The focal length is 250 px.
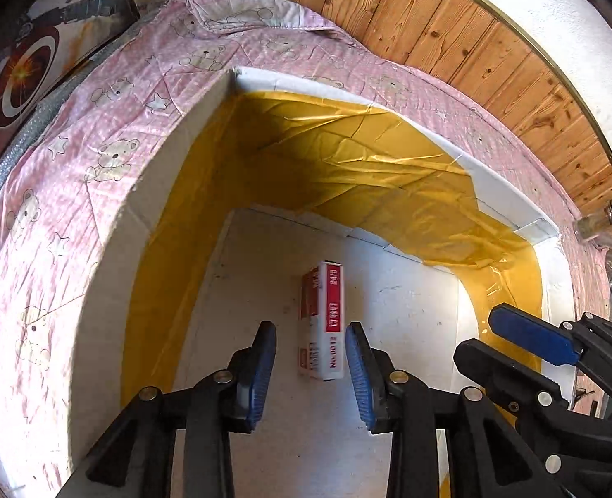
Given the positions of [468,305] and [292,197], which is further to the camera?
[468,305]

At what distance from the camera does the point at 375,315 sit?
0.187 meters

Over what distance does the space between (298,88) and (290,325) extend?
0.143 meters

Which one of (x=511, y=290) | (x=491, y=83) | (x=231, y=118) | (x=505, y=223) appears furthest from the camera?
(x=491, y=83)

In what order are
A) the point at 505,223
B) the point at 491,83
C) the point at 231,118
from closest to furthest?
the point at 231,118, the point at 505,223, the point at 491,83

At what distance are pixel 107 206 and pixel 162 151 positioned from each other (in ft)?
0.549

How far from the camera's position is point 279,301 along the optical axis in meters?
0.173

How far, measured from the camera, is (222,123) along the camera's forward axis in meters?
0.096

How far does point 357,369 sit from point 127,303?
0.284ft

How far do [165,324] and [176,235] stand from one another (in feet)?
0.141

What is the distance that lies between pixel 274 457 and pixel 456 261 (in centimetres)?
21.3

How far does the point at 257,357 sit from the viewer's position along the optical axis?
0.284 feet

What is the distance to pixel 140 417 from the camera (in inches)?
2.04

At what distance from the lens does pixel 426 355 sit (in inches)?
7.26

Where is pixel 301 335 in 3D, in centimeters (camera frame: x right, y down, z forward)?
(-0.3, 5.9, 16.6)

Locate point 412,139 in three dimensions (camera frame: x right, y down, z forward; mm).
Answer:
(48, -50, 101)

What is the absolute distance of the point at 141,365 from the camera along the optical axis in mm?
79

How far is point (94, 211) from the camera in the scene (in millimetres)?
166

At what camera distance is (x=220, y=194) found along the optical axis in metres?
0.133

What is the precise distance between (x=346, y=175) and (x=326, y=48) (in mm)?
345

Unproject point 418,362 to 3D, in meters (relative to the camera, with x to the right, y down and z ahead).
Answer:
(0.094, 0.093, 0.181)

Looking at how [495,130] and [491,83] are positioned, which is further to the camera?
[495,130]

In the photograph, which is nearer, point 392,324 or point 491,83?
point 392,324
